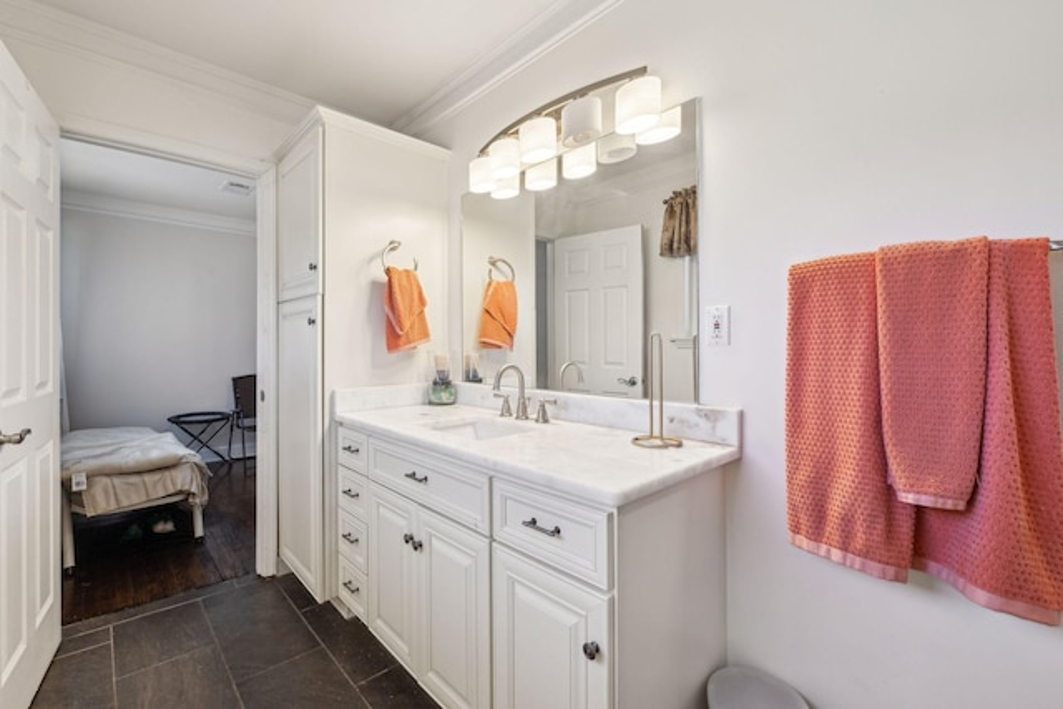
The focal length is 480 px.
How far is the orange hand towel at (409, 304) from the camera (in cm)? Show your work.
Endpoints: (405, 268), (407, 350)
Actual size: about 37.7 cm
Apparent size = sqrt((407 - 405)^2 + (350 - 268)^2) = 82 px
Depth = focal length * actual size / apparent size = 480 * 37.7 / 82 = 220.7 cm
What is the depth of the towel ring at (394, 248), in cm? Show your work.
Endpoints: (380, 259), (418, 259)
Actual size: about 17.4 cm
Apparent size = 418 - 380 = 38 px
Depth = focal length * actual size / apparent size = 480 * 17.4 / 38 = 219.8 cm
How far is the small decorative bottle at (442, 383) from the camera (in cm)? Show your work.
Endpoints: (442, 354), (442, 405)
Actual size: about 25.2 cm
Apparent size = 405 - 354 = 51 px
Depth = focal length * actual size / apparent size = 480 * 25.2 / 51 = 237.2 cm
